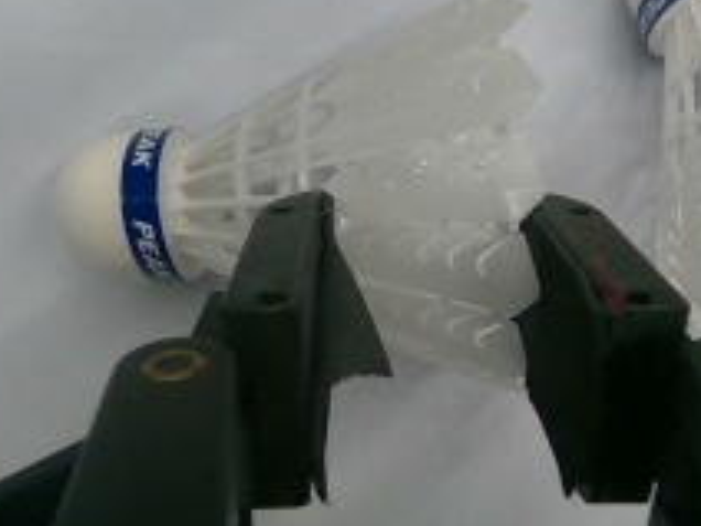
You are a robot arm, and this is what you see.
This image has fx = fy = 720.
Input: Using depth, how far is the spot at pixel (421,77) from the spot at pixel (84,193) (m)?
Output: 0.057
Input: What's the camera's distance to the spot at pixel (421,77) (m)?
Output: 0.097
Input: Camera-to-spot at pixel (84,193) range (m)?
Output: 0.117
